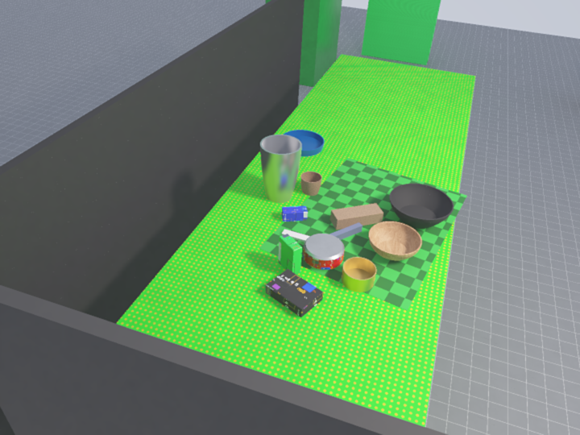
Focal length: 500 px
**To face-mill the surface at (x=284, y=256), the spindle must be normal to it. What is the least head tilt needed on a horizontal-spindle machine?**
0 degrees

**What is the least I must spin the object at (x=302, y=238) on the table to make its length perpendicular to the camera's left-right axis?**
70 degrees

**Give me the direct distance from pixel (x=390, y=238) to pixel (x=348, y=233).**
9.4 cm

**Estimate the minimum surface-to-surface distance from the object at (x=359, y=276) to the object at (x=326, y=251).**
1.8 cm

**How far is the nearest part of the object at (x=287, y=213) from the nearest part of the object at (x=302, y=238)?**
3.5 cm

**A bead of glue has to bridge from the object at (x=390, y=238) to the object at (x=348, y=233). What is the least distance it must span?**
3.6 cm

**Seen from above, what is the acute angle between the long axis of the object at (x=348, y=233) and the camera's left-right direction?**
33 degrees

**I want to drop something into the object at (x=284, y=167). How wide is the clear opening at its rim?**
8.8 cm

